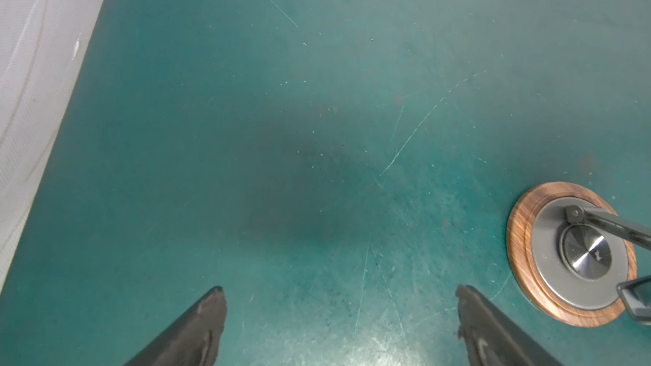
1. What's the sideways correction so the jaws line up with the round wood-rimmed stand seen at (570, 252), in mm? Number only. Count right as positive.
159
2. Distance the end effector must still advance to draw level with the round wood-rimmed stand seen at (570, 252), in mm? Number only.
64
